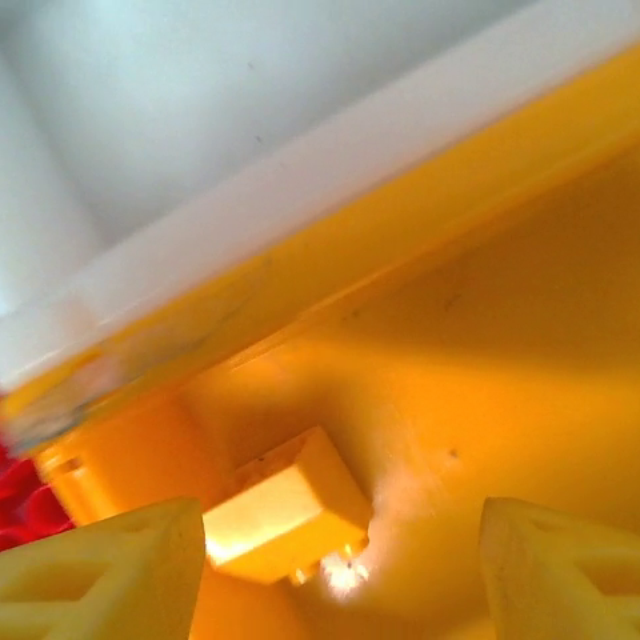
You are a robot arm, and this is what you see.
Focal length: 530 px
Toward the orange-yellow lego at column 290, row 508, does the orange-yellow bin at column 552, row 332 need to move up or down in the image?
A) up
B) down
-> B) down
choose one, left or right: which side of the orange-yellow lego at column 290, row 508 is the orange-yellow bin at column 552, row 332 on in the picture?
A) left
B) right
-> B) right
